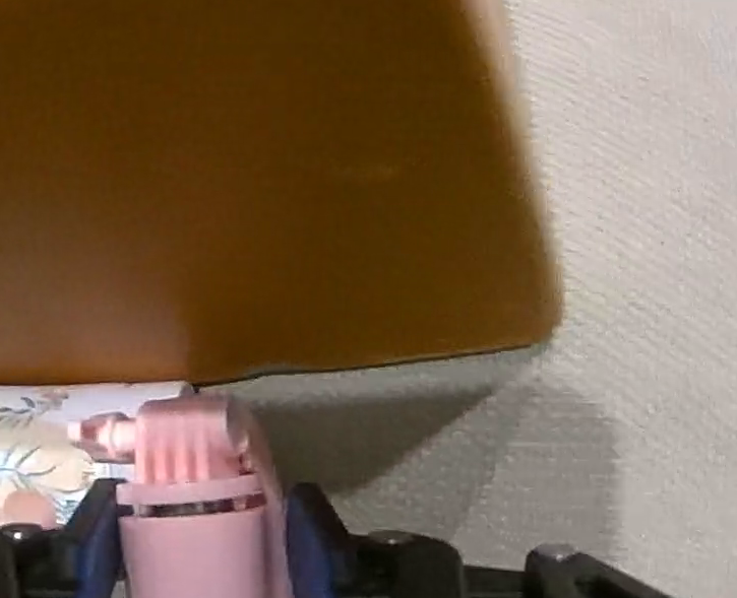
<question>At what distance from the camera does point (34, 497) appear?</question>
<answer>16.4 cm</answer>
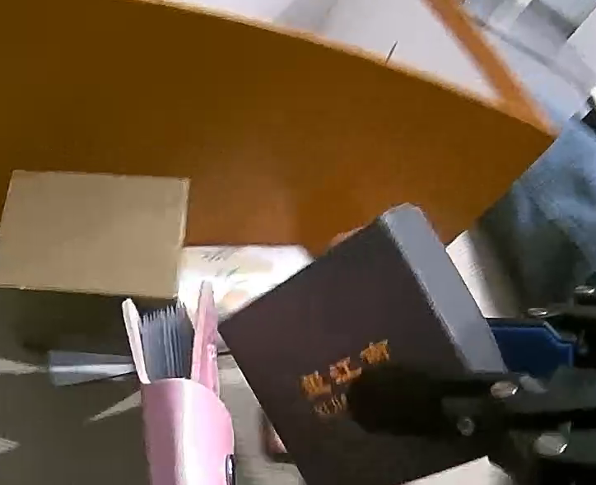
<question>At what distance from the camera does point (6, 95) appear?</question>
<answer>16.7 cm</answer>
